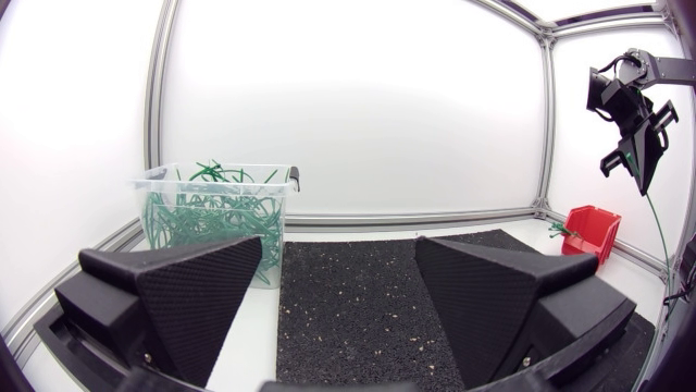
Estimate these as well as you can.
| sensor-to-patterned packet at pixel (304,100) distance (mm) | Not in view. |
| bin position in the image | (218,212) |
